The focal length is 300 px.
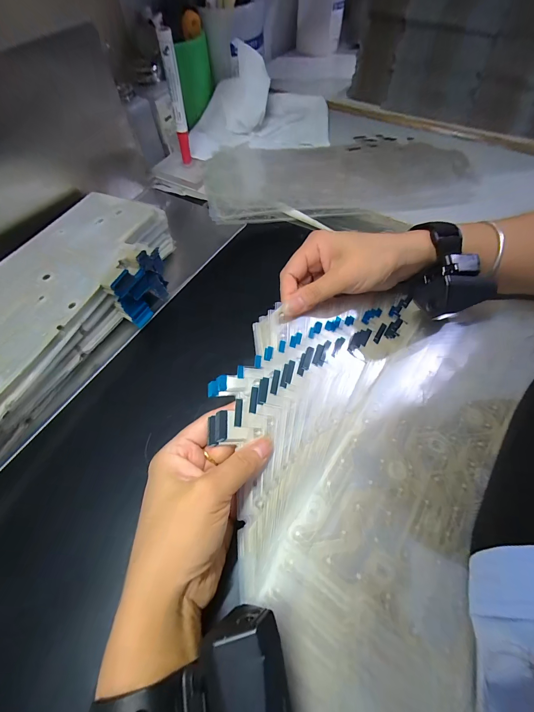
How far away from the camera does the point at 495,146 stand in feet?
1.503

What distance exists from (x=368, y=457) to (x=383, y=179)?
404mm

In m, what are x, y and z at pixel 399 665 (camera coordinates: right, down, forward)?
(0.073, 0.170, 0.166)

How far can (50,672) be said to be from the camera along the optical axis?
0.647 ft

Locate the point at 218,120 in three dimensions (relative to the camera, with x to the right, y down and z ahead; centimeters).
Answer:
(-8.0, -38.9, 49.6)

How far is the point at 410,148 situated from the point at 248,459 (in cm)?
53.5

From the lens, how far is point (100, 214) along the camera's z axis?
13.37 inches

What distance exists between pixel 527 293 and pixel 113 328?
415mm

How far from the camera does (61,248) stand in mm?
308

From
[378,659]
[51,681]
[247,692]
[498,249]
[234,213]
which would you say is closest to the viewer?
[247,692]

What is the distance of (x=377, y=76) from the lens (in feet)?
1.729

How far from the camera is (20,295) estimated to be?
27.9cm

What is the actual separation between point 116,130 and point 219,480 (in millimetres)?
444

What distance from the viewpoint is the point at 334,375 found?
0.254 metres

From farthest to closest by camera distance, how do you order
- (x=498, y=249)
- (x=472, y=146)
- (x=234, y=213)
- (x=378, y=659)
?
1. (x=472, y=146)
2. (x=234, y=213)
3. (x=498, y=249)
4. (x=378, y=659)

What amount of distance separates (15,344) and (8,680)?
227mm

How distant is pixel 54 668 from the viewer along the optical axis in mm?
199

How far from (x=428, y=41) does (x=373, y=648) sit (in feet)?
2.453

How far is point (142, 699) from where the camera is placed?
0.431 feet

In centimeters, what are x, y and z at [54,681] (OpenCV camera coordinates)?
(-13.7, 21.0, 19.4)

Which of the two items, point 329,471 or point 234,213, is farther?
point 234,213

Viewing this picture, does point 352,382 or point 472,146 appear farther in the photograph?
point 472,146

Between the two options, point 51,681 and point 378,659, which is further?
point 51,681
